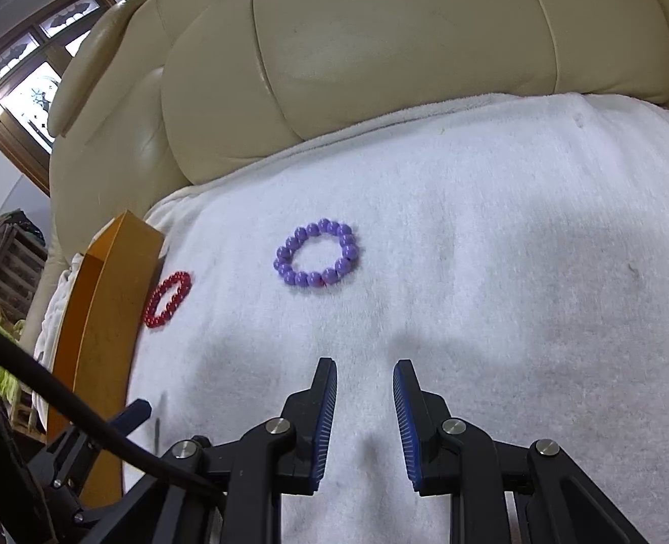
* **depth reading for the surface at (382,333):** 156 millimeters
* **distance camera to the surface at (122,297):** 271 millimeters
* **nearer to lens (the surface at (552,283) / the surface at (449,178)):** the surface at (552,283)
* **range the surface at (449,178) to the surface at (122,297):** 323 millimeters
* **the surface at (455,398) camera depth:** 121 millimeters
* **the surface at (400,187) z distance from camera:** 209 millimeters
